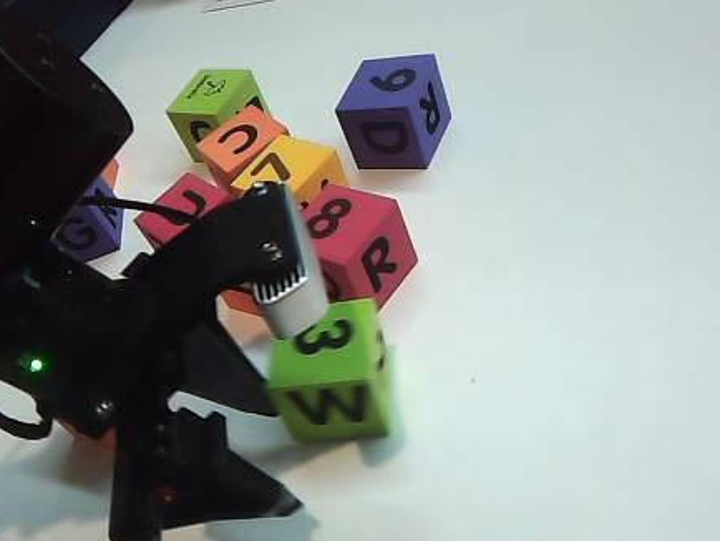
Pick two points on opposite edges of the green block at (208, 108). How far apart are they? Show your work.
Actual span ≈ 7.1 cm
Opposite edges: (177, 134), (251, 75)
Apparent span = sqrt((251 - 177)^2 + (134 - 75)^2) = 95 px
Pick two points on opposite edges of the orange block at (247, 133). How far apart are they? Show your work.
Actual span ≈ 5.5 cm
Opposite edges: (209, 167), (269, 115)
Apparent span = sqrt((269 - 209)^2 + (167 - 115)^2) = 79 px
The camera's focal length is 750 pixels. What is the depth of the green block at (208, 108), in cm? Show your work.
Depth = focal length * actual span / apparent span = 750 * 7.1 / 95 = 56.1 cm
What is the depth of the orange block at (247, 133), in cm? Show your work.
Depth = focal length * actual span / apparent span = 750 * 5.5 / 79 = 52.2 cm
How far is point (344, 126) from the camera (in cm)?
48.9
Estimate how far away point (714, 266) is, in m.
0.362
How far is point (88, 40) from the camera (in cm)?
82.2
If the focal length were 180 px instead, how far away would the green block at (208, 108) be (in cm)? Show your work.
Depth = focal length * actual span / apparent span = 180 * 7.1 / 95 = 13.5 cm
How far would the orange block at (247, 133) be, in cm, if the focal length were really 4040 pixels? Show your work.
Depth = focal length * actual span / apparent span = 4040 * 5.5 / 79 = 281.3 cm
